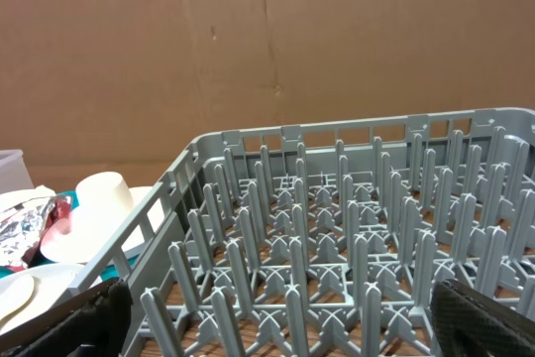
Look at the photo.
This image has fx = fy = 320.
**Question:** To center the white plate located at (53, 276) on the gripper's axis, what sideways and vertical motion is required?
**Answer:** left 270 millimeters and down 191 millimeters

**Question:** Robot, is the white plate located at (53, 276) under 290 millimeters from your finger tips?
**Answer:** no

